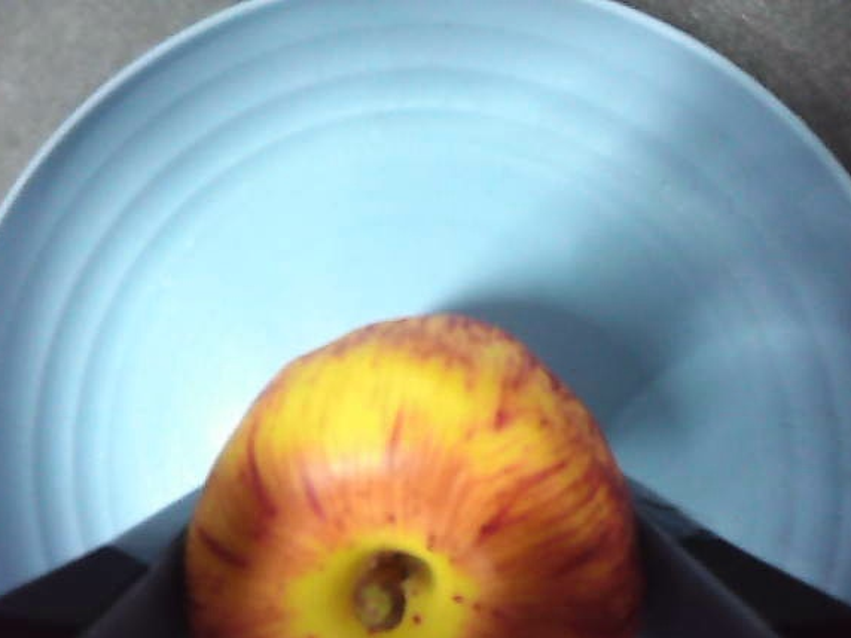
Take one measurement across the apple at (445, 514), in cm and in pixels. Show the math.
Real size ≈ 5.9 cm
Edges: (194, 514), (631, 514)
Apparent size = 631 - 194 = 437 px
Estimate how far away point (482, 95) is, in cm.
13.8
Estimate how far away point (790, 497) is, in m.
0.137
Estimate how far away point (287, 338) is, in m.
0.156
